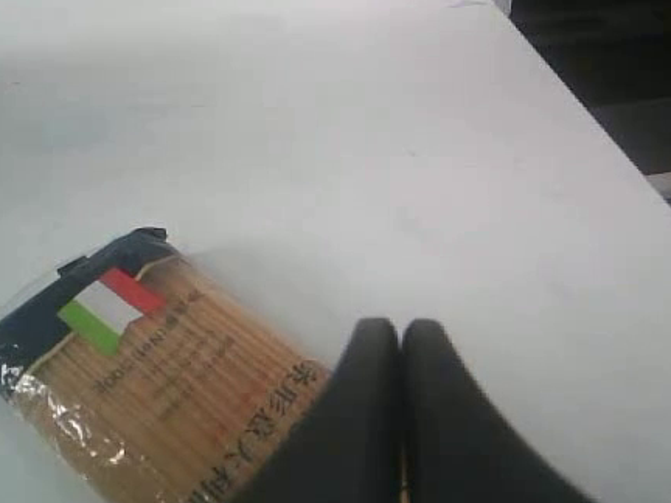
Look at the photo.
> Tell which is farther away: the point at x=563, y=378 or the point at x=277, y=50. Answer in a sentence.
Of the point at x=563, y=378 and the point at x=277, y=50, the camera is farther from the point at x=277, y=50.
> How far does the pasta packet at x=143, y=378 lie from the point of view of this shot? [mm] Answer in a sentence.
From where the picture was taken, the pasta packet at x=143, y=378 is about 307 mm away.
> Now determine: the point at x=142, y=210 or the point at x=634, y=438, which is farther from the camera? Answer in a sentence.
Comparing the point at x=634, y=438 and the point at x=142, y=210, the more distant object is the point at x=142, y=210.
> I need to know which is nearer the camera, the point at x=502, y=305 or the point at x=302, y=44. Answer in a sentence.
In the comparison between the point at x=502, y=305 and the point at x=302, y=44, the closer to the camera is the point at x=502, y=305.
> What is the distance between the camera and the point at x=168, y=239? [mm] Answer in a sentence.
The point at x=168, y=239 has a depth from the camera of 396 mm.
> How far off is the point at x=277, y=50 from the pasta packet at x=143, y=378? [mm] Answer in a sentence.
Going straight from the pasta packet at x=143, y=378 to the point at x=277, y=50 covers 313 mm.
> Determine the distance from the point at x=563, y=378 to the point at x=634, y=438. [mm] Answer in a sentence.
distance from the point at x=563, y=378 to the point at x=634, y=438 is roughly 37 mm
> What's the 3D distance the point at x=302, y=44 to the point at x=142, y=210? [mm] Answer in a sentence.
The real-world distance between the point at x=302, y=44 and the point at x=142, y=210 is approximately 208 mm.
